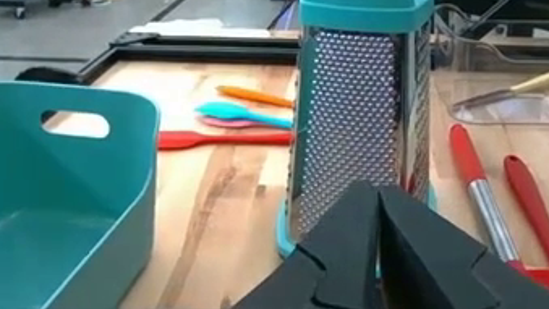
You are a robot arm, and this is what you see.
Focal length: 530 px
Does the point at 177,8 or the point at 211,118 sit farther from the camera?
The point at 177,8

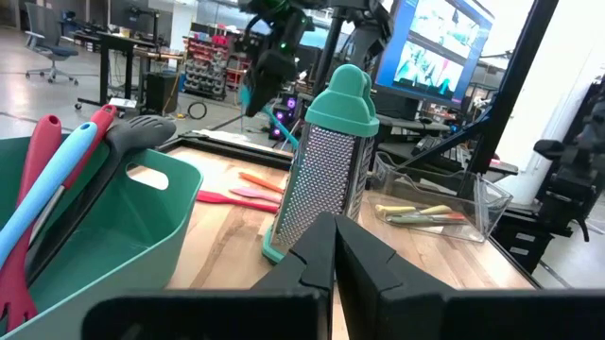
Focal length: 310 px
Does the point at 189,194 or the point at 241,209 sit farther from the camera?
The point at 241,209

